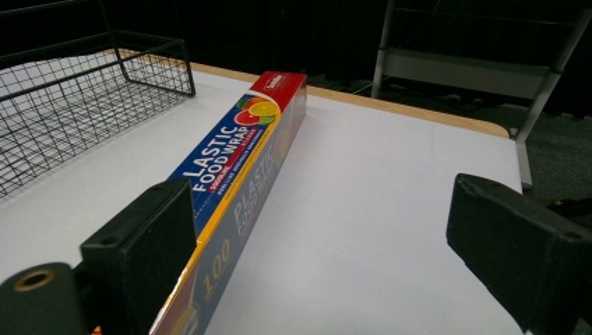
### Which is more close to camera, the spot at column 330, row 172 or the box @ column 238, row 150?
box @ column 238, row 150

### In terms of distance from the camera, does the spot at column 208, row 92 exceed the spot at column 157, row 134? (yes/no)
yes

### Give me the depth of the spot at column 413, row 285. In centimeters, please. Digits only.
20.8

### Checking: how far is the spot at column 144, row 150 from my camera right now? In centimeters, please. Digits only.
32.9

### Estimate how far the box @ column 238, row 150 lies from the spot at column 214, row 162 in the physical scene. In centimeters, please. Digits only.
2.2

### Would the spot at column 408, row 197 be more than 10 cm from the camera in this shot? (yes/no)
yes

